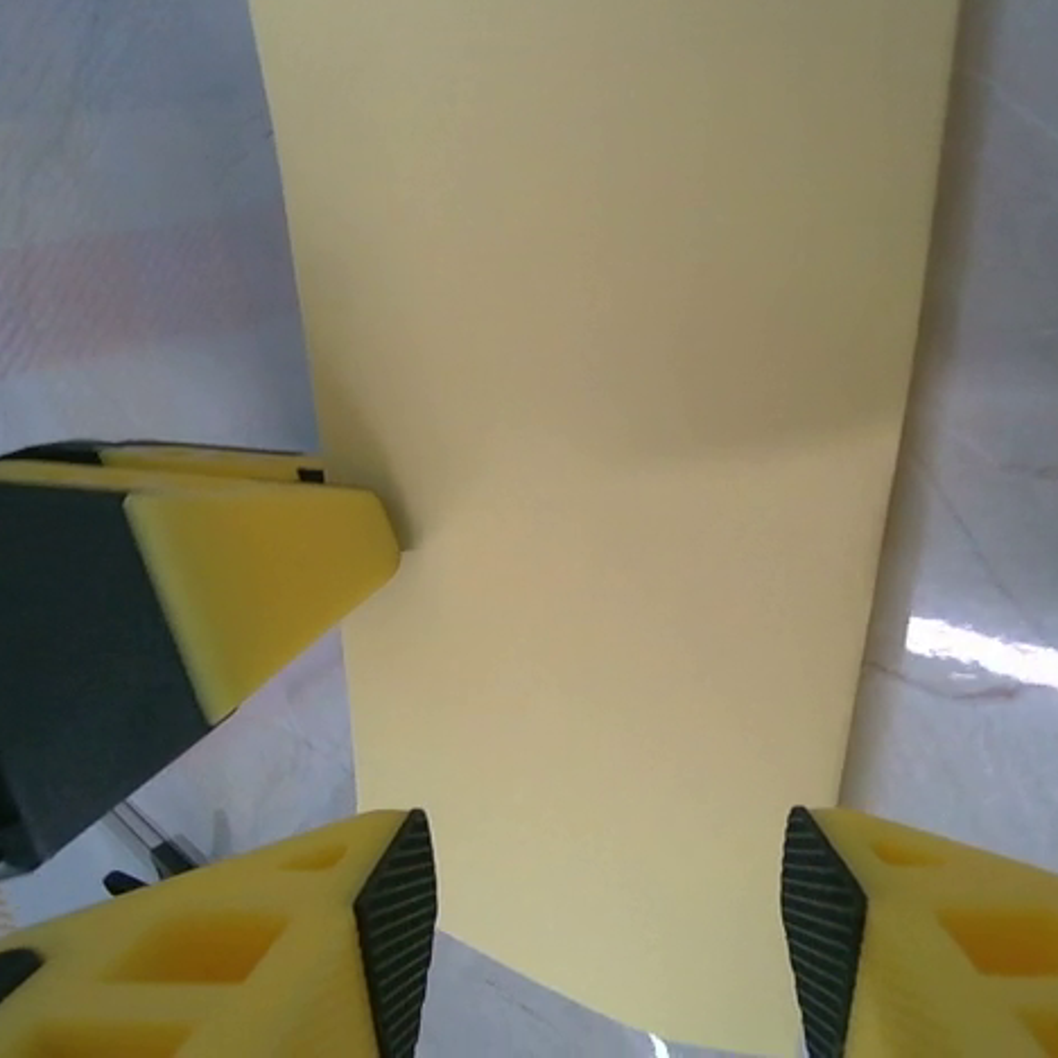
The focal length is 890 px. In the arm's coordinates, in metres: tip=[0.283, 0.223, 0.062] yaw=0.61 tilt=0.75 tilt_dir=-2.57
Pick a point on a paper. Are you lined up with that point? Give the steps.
Paper: pixel (611, 211)
Where the gripper would land if lowered straight down: (858, 643)
Offset right in the picture ~ -0.045 m
Offset up in the picture ~ 0.057 m
Picture right, in the arm's axes = (cos(yaw), sin(yaw)) = (cos(0.61), sin(0.61)) = (0.820, 0.573)
Picture up, in the arm's axes = (-sin(yaw), cos(yaw)) = (-0.573, 0.820)
Move = offset right * picture right + offset up * picture up = -0.045 * (0.820, 0.573) + 0.057 * (-0.573, 0.820) = (-0.070, 0.021) m
Goal = tip + move = (0.283, 0.223) + (-0.070, 0.021) = (0.213, 0.244) m
Distance to move = sqrt((-0.070)**2 + 0.021**2) = 0.073 m
Lined up (within 0.02 m)? 0.073 >= 0.02, so no
